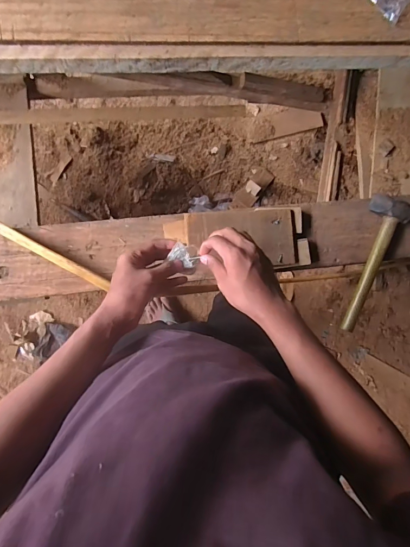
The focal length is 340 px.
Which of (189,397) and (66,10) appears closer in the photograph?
(189,397)

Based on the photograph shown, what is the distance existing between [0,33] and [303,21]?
2.011 ft

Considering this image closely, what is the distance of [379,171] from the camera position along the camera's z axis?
956mm

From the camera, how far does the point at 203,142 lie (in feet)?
4.52

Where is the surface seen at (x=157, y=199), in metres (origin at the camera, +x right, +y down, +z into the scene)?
(-0.187, -0.296, 1.379)

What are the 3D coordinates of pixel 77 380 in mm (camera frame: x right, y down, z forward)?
(-156, 131, 430)

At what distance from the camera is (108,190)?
4.520ft

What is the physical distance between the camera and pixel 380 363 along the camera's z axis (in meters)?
1.44

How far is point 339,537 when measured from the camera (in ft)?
0.66

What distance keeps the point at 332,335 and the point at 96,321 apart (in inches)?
47.49

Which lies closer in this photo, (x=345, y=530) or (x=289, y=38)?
(x=345, y=530)

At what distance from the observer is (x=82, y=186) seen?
4.471ft

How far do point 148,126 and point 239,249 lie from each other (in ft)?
3.63

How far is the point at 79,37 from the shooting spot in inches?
27.85

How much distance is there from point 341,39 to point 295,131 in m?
0.67

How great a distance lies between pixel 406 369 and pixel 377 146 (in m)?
0.99

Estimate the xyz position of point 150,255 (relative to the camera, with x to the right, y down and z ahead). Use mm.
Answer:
(-82, -28, 528)

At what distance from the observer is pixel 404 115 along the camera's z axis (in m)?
0.95

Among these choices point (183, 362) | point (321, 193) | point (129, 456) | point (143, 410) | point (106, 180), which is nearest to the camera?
point (129, 456)

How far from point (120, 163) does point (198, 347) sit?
114.2cm

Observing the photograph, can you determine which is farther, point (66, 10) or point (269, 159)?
point (269, 159)

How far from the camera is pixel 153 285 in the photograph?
494mm

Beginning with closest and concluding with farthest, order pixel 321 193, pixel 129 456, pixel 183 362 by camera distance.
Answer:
pixel 129 456 → pixel 183 362 → pixel 321 193
